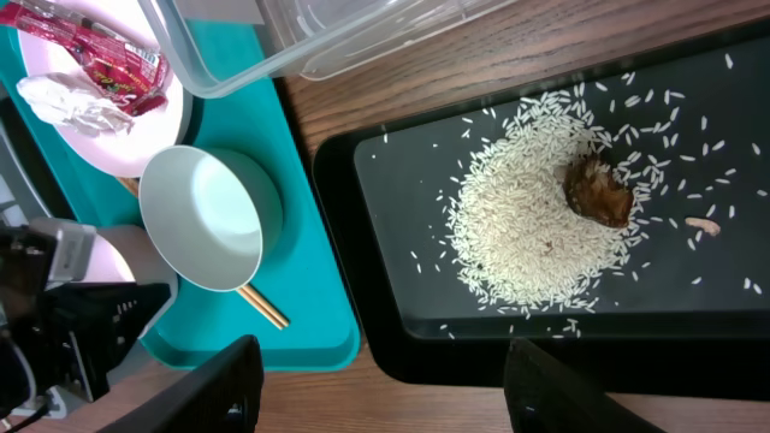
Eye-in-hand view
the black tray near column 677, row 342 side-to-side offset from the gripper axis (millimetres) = 184 to the right
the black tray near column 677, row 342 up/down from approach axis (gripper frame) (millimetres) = 101 down
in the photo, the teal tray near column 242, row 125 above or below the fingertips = above
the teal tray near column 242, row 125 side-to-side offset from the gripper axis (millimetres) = 113 to the left
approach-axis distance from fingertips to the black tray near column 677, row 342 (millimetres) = 116
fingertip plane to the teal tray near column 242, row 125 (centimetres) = 24.1
